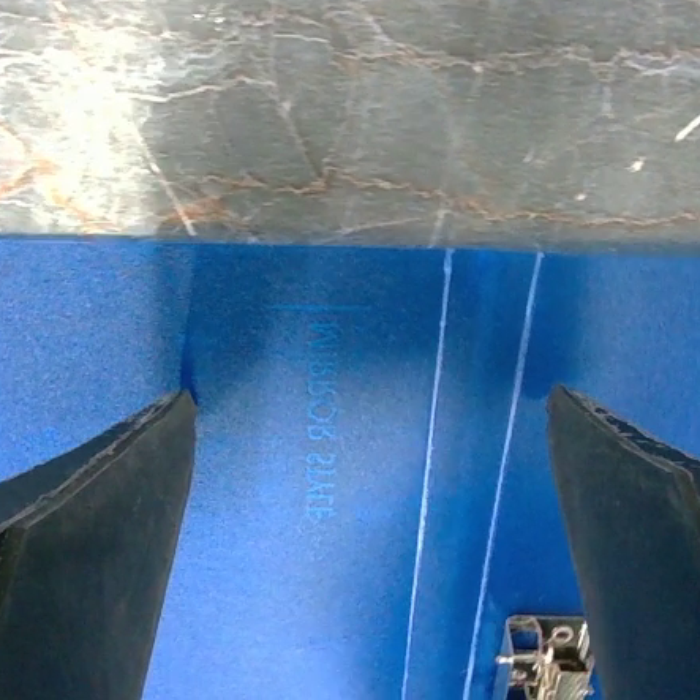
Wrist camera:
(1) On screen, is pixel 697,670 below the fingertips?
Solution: yep
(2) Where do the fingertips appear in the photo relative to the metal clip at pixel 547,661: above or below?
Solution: above
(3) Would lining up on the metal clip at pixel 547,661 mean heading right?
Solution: yep
